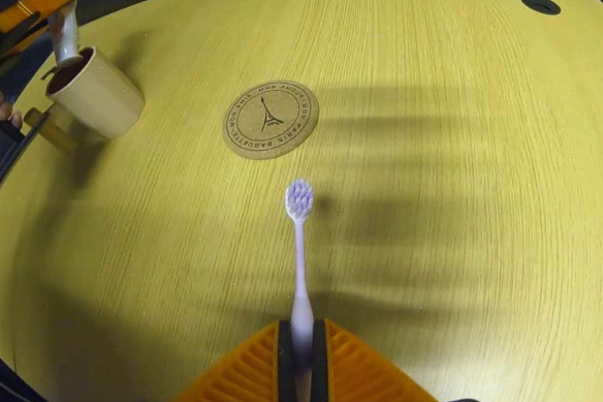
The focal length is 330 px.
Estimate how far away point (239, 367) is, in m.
0.10
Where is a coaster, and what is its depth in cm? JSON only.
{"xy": [271, 119], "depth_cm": 30.1}
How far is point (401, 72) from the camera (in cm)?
28.8
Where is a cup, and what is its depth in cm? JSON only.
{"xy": [92, 88], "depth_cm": 29.7}
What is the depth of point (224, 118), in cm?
31.8
